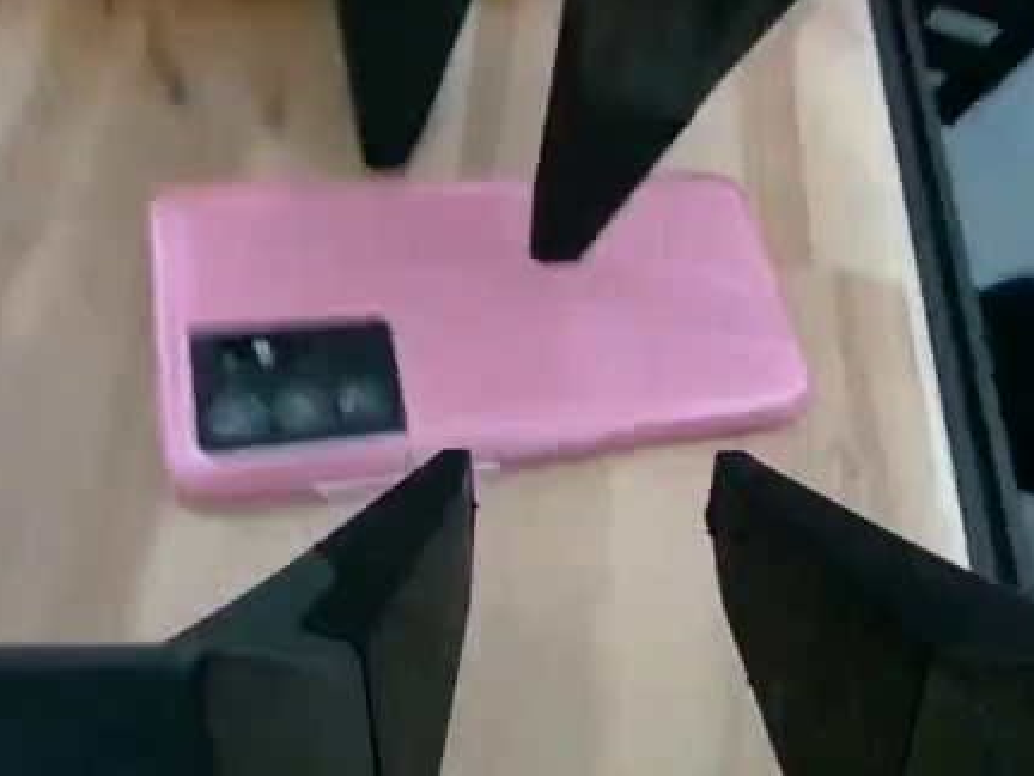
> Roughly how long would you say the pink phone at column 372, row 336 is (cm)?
Roughly 14.7 centimetres
